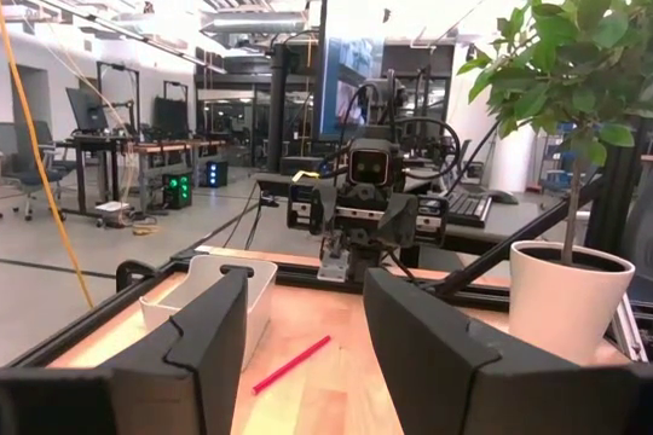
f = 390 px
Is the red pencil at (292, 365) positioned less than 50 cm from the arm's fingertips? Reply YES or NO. YES
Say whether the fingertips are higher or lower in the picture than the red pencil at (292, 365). higher
